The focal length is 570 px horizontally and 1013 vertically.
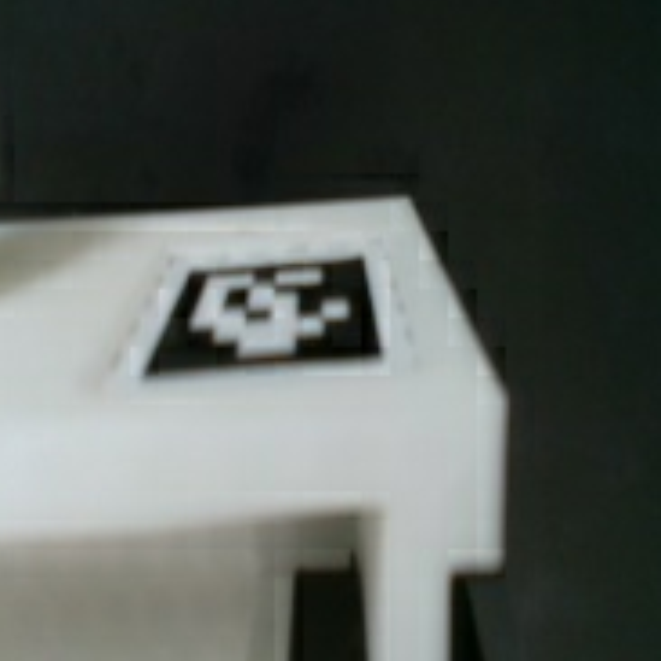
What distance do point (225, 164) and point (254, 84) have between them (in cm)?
1.2

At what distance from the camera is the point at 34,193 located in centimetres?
12.9

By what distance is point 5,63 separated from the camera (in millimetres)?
123

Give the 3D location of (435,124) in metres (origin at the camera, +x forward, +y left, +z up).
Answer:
(0.131, -0.024, 0.027)

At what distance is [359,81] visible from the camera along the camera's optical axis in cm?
12.8

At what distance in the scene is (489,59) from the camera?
129mm

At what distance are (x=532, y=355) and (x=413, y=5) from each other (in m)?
0.057

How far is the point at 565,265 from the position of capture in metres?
0.139

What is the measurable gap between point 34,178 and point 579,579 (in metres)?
0.147

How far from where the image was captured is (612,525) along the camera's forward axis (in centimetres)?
15.2

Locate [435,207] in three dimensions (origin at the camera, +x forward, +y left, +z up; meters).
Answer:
(0.134, -0.025, 0.016)

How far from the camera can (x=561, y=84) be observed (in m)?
0.131

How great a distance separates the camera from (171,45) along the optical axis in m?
0.125

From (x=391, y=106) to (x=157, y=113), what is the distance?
53 mm

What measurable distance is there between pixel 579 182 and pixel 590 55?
0.65 inches

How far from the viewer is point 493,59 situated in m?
0.129

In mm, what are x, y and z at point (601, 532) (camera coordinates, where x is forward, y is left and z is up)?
(153, -72, -30)
